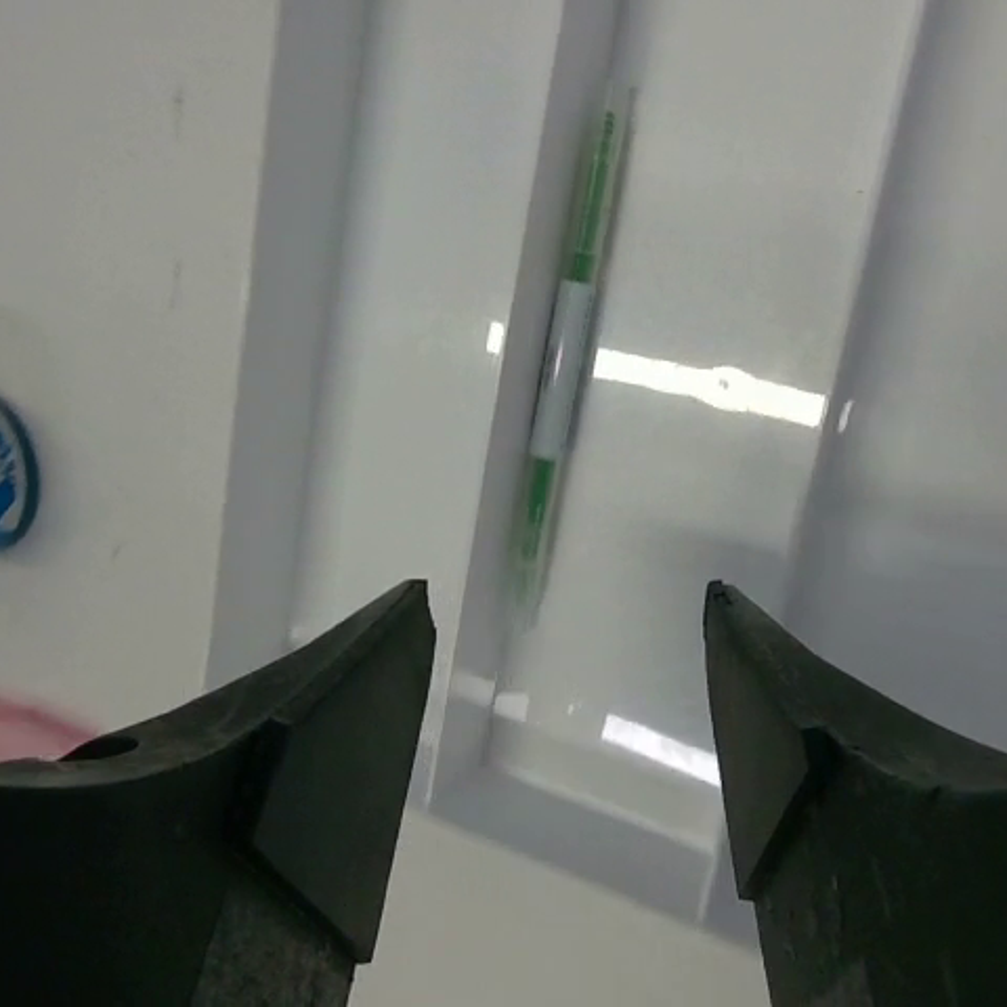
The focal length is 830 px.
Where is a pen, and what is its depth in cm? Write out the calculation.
Position in the image: (571, 315)
Edge pixels: (520, 614), (613, 89)
Size in pixels = √((613 - 520)² + (614 - 89)²) = 533 px
Physical size ≈ 14.4 cm
Distance from the camera = focal length · physical size / size in pixels = 830 · 14.4 / 533 = 22.4 cm
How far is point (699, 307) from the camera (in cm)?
21.1
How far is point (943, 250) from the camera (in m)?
0.190
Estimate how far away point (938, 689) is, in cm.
20.3
